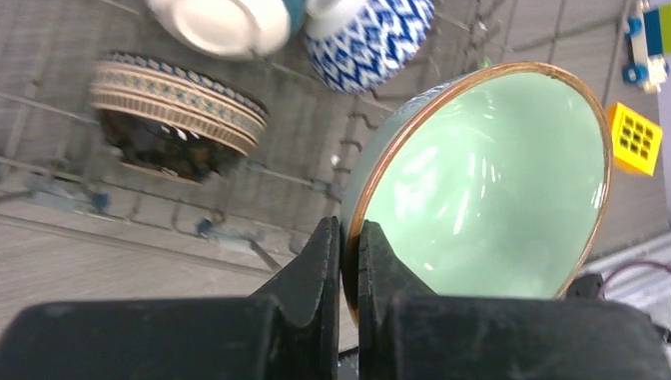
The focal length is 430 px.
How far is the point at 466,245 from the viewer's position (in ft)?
0.64

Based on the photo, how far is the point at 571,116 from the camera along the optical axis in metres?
0.16

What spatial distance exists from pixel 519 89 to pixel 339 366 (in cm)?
11.1

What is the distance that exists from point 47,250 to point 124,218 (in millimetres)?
59

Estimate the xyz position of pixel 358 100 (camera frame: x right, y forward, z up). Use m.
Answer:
(0.024, 0.434, 0.090)

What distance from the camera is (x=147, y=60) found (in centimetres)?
24.0

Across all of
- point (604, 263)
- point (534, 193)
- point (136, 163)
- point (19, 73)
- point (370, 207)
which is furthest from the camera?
point (604, 263)

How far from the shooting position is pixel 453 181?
0.18 m

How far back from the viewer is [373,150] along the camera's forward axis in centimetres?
13.3

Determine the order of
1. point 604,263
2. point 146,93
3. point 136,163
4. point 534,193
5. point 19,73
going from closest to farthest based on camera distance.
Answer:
point 534,193 → point 146,93 → point 136,163 → point 19,73 → point 604,263

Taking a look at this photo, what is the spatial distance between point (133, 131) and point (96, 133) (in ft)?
0.41

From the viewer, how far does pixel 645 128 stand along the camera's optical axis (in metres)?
0.54

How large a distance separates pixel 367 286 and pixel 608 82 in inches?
24.38

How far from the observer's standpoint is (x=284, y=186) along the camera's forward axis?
1.346ft

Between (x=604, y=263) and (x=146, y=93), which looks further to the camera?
(x=604, y=263)

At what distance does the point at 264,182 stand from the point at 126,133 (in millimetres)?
161

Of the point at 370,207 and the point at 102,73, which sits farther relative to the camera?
the point at 102,73

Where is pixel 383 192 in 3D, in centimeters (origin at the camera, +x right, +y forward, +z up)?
(1.9, 16.8, -0.1)

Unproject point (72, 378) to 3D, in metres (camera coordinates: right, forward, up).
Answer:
(-0.018, 0.031, -0.013)

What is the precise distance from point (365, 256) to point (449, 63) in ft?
1.35

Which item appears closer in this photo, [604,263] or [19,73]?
[19,73]

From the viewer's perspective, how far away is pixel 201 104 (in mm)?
248

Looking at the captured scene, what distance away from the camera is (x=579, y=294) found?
0.55 m
